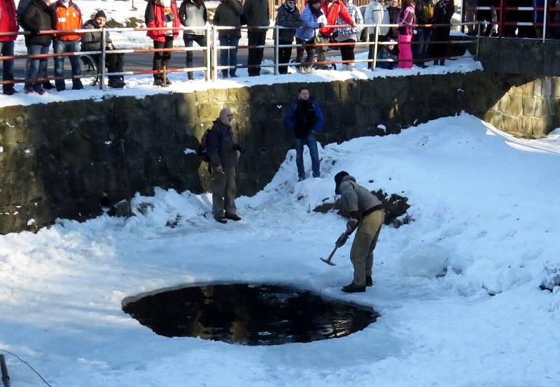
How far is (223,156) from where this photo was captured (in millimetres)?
15336

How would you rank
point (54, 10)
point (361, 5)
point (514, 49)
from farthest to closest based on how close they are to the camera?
1. point (361, 5)
2. point (514, 49)
3. point (54, 10)

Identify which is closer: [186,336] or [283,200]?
[186,336]

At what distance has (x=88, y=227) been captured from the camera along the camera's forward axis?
46.6 feet

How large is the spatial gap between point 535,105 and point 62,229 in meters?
11.6

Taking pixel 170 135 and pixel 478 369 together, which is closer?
pixel 478 369

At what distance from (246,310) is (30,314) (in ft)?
8.06

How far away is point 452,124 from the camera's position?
739 inches

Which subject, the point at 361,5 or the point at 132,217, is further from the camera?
the point at 361,5

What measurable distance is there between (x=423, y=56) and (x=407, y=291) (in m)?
8.89

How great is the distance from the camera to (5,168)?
13.5m

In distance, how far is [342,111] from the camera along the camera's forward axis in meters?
17.8

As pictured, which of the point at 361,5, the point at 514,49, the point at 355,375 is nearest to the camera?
the point at 355,375

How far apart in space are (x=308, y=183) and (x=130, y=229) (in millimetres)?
3347

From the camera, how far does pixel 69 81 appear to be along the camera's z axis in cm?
1662

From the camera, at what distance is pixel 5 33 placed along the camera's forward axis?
13.2 meters

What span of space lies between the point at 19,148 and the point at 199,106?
134 inches

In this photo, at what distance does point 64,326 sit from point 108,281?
1783mm

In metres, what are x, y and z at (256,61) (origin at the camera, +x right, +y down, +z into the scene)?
(-0.44, -2.45, 17.45)

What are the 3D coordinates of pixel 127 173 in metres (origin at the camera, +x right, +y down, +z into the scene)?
(-2.44, -0.32, 14.98)

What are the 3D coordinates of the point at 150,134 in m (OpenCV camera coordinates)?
(-2.11, -0.96, 15.29)

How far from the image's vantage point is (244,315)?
10836 mm

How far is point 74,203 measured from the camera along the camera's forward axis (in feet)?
46.8
